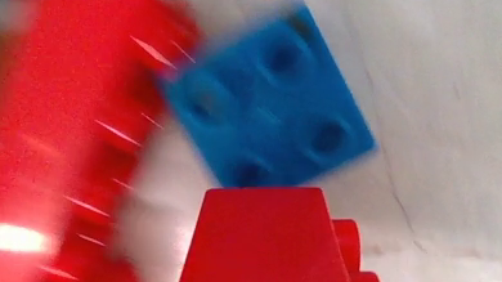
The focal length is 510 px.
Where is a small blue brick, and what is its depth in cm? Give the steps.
Location: (268, 110)
Opposite edges: (197, 147), (342, 75)
Size in the image = sqrt((342 - 197)^2 + (147 - 75)^2) = 162 px
Physical size ≈ 3.1 cm
Depth = focal length * physical size / size in the image = 510 * 3.1 / 162 = 9.8 cm
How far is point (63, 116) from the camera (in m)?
0.087
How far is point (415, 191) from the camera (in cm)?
12.0
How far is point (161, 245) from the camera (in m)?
0.127
